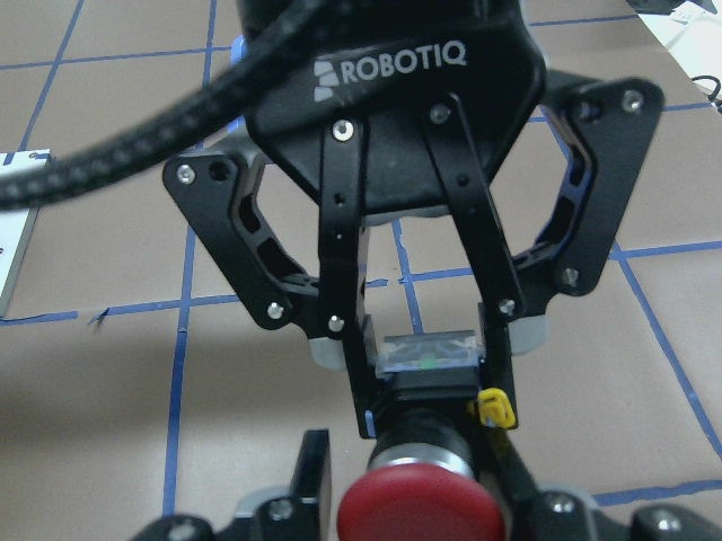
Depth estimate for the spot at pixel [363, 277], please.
The depth is 171 millimetres.
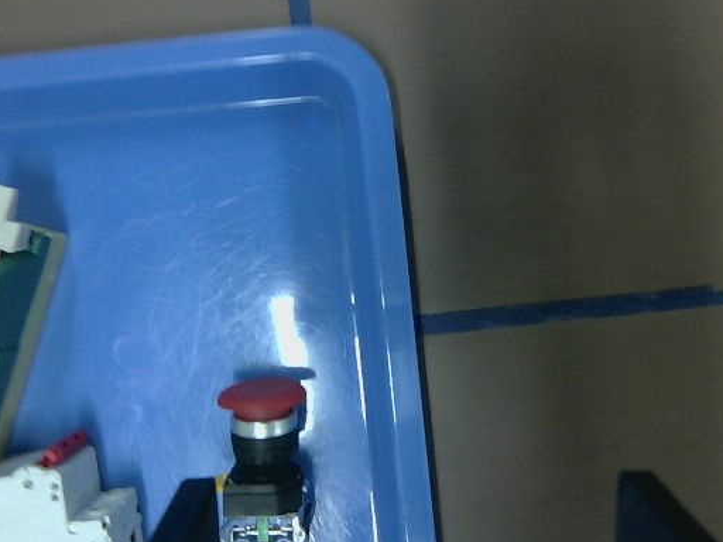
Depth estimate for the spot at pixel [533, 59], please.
The depth is 305 millimetres.
